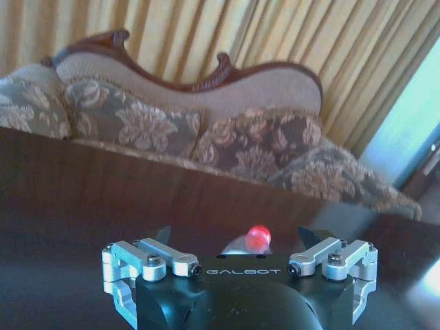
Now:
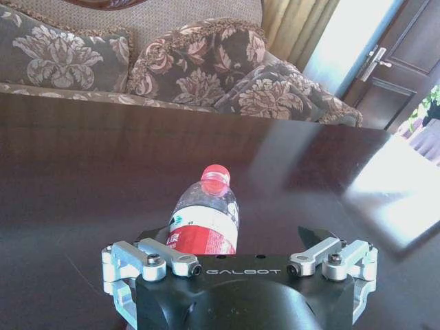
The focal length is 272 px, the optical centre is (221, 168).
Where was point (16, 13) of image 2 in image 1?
[123, 93]
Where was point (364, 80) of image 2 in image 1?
[425, 173]
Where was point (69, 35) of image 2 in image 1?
[156, 110]
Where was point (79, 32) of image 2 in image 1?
[164, 108]
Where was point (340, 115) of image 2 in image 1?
[395, 205]
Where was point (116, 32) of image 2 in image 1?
[192, 110]
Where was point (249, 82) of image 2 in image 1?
[302, 162]
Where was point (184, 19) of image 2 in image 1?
[250, 105]
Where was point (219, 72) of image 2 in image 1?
[275, 151]
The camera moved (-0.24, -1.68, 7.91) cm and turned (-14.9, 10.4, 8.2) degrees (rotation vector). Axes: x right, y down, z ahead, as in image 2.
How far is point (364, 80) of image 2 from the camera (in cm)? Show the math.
Match in image 1: (425, 173)
Lens distortion: small
Without the rotation = (425, 173) rotated by (14.9, -10.4, -8.2) degrees = (357, 80)
Parallax in x = 357 - 364 = -7 px, too small to triangulate
Estimated depth ~ 194.6 cm
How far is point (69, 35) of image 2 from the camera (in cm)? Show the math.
Match in image 1: (156, 110)
Lens distortion: small
Without the rotation = (156, 110) rotated by (14.9, -10.4, -8.2) degrees = (77, 39)
Parallax in x = 77 - 69 = 8 px, too small to triangulate
Estimated depth ~ 113.2 cm
